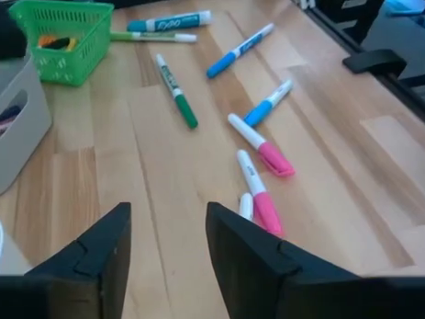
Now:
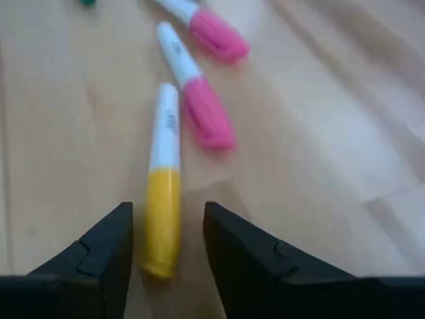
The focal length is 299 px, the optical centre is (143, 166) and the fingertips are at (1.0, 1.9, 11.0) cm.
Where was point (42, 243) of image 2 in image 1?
[183, 279]
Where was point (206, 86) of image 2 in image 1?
[269, 199]
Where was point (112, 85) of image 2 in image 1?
[211, 188]
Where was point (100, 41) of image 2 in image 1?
[201, 156]
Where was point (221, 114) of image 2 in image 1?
[277, 219]
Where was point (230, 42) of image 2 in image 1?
[284, 167]
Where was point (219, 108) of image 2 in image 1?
[277, 215]
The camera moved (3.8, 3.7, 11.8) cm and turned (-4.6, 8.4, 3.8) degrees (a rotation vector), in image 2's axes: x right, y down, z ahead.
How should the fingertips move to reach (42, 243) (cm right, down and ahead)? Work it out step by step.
Same point in image 1: (183, 279)
Lens distortion: small
Without the rotation = (183, 279) rotated by (4.6, -8.4, -3.8) degrees = (145, 250)
Disparity in x = 145 - 42 = 103 px
Pixels from centre = 145 - 143 = 2 px
Depth = (focal length × move right - pixels from centre × move ahead) / disparity = (299 × 3.8 - 2 × 11.8) / 103 = (1136.2 - 23.6) / 103 = 1112.6 / 103 = 10.8 cm
Right of the camera = (x - centre x) × depth / focal length = (42 - 143) × 10.8 / 299 = -3.6 cm
Down from the camera = (y - centre y) × depth / focal length = (243 - 166) × 10.8 / 299 = 2.8 cm
From the fingertips = (right, down, depth) - fingertips = (-3.6, 2.8, 10.8) - (1.0, 1.9, 11.0) = (-4.6, 0.9, -0.2) cm
If I closed now, would that point be between the fingertips? maybe
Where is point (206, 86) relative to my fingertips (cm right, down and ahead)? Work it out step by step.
Same point in image 1: (269, 199)
Lens distortion: small
Without the rotation = (269, 199) rotated by (4.6, -8.4, -3.8) degrees = (221, 167)
Disparity in y = 167 - 86 = 81 px
Pixels from centre = 167 - 166 = 1 px
Depth = (focal length × move down - pixels from centre × move ahead) / disparity = (299 × 3.7 - 1 × 11.8) / 81 = (1106.3 - 11.8) / 81 = 1094.5 / 81 = 13.5 cm
Right of the camera = (x - centre x) × depth / focal length = (206 - 143) × 13.5 / 299 = 2.8 cm
Down from the camera = (y - centre y) × depth / focal length = (86 - 166) × 13.5 / 299 = -3.6 cm
From the fingertips = (right, down, depth) - fingertips = (2.8, -3.6, 13.5) - (1.0, 1.9, 11.0) = (1.8, -5.5, 2.5) cm
If I closed now, would that point be between the fingertips? no
